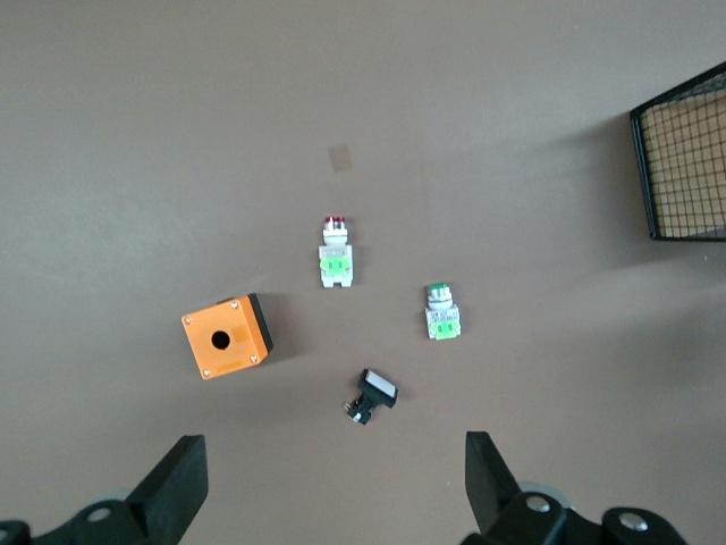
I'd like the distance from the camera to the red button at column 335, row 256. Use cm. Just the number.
51.3
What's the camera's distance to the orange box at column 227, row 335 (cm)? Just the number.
49.9
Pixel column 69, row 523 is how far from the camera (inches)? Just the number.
4.0
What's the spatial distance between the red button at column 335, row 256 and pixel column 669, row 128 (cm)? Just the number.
40.9
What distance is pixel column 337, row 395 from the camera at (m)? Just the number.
0.556
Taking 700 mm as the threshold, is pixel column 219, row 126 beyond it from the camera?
no
